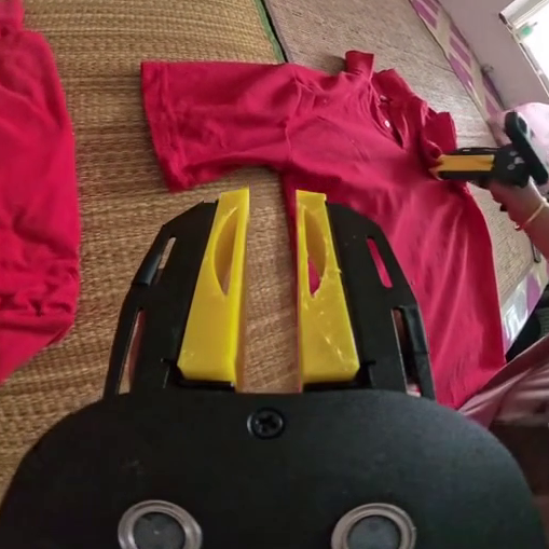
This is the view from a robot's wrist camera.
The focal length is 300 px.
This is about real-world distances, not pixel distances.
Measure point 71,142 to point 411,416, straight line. 352 mm
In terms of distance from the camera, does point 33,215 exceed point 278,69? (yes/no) No
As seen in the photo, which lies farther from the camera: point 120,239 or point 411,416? Point 120,239
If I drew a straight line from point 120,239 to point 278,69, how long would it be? 360 mm
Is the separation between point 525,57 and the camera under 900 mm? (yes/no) No
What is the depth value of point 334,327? 78 mm
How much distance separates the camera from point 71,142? 256 mm
